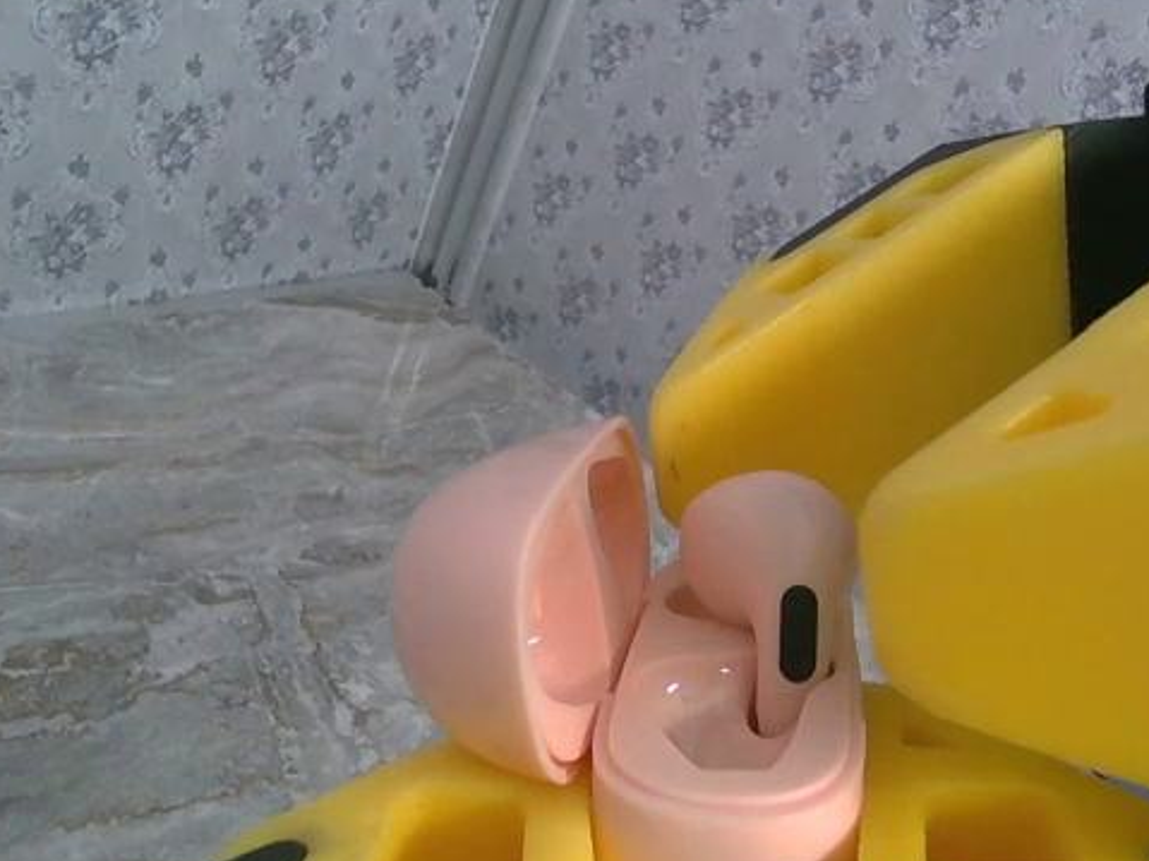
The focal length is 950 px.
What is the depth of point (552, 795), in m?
0.070
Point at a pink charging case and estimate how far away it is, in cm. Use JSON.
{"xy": [552, 658], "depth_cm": 7.2}
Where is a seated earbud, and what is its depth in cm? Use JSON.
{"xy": [766, 538], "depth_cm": 8.0}
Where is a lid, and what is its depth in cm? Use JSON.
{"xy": [526, 560], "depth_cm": 6.7}
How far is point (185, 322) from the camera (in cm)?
58.7
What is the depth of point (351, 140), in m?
0.692
